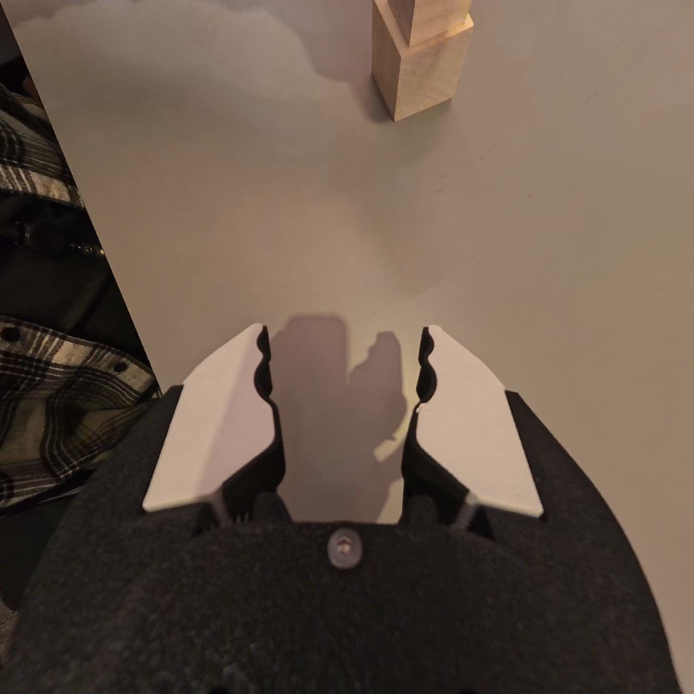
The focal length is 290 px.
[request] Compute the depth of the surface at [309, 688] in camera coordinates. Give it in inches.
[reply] Around 1.4 in.
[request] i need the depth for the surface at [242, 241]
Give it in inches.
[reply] Around 9.4 in.
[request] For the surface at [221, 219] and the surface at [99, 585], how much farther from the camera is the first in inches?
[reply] Around 7.7 in.
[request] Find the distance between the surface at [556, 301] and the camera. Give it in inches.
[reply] Around 8.6 in.
